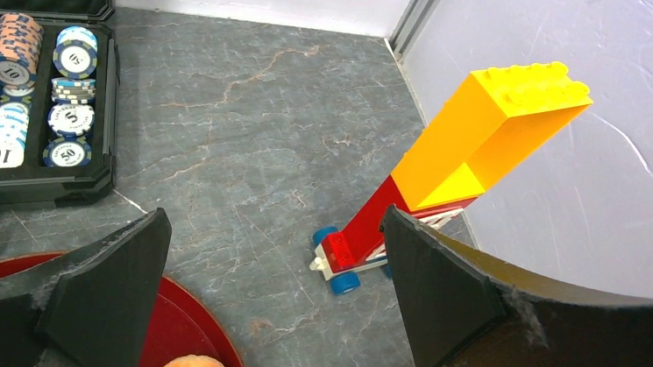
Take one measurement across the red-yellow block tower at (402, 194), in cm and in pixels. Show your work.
Real size ≈ 24.4 cm
Edge pixels: (312, 269), (561, 63)
Apparent size = sqrt((561 - 312)^2 + (269 - 63)^2) = 323 px
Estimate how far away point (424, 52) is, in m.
0.609
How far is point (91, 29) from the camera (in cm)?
41.5
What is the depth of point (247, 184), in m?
0.408
